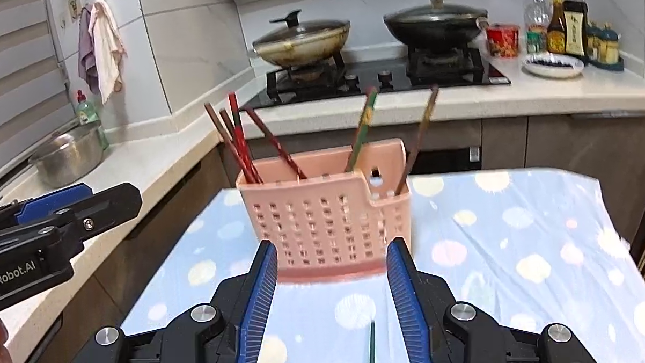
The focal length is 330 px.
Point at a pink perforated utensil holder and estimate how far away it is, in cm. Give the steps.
Pixel: (330, 224)
Edges: (253, 225), (410, 202)
Span in pixels = sqrt((410 - 253)^2 + (225 - 202)^2) = 159 px
Real span: about 17.8 cm
Depth = focal length * real span / span in pixels = 330 * 17.8 / 159 = 36.9 cm
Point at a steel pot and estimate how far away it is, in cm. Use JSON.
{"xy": [438, 28], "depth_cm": 80.1}
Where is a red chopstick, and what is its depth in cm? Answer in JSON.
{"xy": [259, 123], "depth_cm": 37.1}
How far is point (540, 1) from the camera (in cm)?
93.2
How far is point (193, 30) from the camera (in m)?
0.96
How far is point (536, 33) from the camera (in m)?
0.94
